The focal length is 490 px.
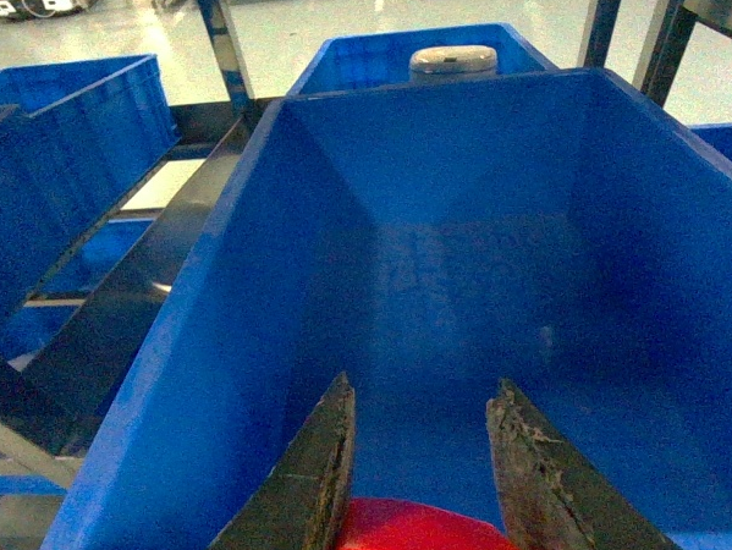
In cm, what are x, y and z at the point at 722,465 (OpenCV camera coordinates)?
(24.3, 13.0, 32.3)

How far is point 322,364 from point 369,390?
55 mm

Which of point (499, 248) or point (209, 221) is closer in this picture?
point (209, 221)

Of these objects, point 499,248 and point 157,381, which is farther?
point 499,248

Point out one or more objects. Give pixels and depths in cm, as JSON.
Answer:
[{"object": "red block", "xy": [422, 533], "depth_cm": 7.1}]

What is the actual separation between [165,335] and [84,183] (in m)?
0.598

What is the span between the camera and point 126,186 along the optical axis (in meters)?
0.838

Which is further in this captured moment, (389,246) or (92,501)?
(389,246)

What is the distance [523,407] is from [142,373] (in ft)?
0.649

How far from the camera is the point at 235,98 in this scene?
95.3 centimetres

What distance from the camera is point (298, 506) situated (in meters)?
0.065

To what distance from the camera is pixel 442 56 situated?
0.764m

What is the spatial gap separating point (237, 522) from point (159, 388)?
0.184 meters

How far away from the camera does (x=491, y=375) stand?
0.421 meters

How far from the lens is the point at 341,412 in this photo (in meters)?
0.083

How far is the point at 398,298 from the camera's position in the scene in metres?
0.511

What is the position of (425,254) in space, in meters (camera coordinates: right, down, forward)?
(0.069, -0.023, 0.565)

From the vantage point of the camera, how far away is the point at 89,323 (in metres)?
0.478
